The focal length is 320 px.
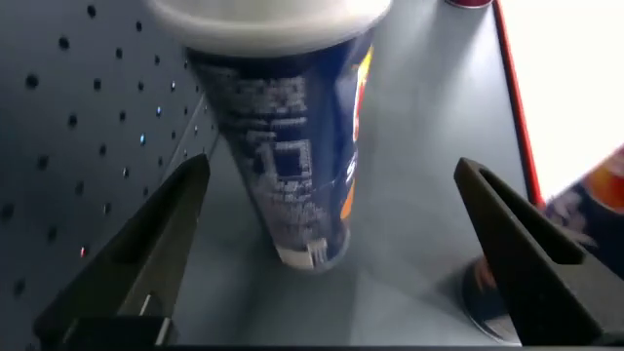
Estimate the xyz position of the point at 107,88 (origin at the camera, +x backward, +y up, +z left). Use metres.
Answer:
(-0.199, 0.058, 0.127)

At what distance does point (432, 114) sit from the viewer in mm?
321

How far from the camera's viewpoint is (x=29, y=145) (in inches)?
6.11

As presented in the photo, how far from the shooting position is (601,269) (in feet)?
0.249

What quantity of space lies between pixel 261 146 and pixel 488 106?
294 mm

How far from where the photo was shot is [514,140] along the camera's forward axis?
0.978ft

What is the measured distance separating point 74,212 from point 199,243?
0.323ft

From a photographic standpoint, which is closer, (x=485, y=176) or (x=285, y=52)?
(x=285, y=52)

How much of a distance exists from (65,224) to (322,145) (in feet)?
0.515

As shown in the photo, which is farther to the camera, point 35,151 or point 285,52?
point 35,151

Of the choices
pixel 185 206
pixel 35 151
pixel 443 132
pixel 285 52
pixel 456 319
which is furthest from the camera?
pixel 443 132

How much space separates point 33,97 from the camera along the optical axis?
0.508ft

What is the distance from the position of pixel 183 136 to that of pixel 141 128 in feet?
0.159

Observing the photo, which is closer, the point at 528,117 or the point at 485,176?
the point at 485,176

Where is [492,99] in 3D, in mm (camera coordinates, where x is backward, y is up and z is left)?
(-326, 83, -187)

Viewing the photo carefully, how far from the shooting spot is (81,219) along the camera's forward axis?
7.37 inches

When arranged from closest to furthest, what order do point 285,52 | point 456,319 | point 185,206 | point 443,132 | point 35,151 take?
1. point 285,52
2. point 185,206
3. point 35,151
4. point 456,319
5. point 443,132

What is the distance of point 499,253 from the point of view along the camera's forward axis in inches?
3.83

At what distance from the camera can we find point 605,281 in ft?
0.240

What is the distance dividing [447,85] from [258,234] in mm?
251

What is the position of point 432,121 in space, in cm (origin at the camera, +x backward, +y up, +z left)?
(-31.6, 5.9, -12.0)

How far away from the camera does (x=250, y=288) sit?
24.4 cm

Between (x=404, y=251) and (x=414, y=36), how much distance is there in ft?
0.903
